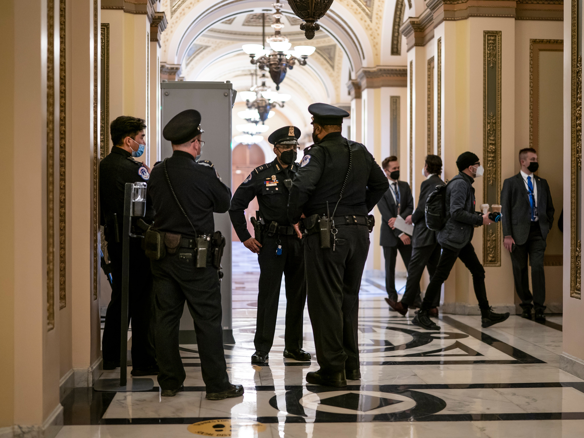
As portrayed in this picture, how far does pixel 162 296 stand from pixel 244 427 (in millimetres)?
865

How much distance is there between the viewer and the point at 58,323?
3.30 meters

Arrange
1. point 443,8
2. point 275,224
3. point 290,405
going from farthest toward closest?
1. point 443,8
2. point 275,224
3. point 290,405

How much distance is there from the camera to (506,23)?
684 centimetres

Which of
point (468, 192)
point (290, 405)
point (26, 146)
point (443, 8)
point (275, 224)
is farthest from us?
point (443, 8)

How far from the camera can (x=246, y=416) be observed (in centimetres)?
335

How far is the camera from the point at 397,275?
11.2 metres

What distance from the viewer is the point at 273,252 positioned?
4.51 meters

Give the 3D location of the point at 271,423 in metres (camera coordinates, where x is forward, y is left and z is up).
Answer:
(3.23, 0.10, -1.00)

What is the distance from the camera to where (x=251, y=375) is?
4.22m

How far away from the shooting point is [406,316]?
6738mm

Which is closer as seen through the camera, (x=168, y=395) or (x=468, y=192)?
(x=168, y=395)

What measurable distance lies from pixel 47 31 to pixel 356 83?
32.8 feet

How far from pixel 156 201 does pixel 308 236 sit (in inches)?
34.9

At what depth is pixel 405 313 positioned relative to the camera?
647 centimetres

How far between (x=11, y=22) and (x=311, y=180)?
5.57 ft

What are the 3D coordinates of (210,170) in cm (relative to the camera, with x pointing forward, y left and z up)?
(362, 44, 26)

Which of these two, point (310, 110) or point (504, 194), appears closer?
point (310, 110)

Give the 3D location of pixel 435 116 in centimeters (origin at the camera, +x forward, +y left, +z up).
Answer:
(739, -160, 115)

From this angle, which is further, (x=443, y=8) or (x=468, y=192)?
(x=443, y=8)

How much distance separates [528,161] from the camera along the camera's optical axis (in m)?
6.48

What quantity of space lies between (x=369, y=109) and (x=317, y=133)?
7802 mm

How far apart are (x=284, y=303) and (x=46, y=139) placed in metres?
5.28
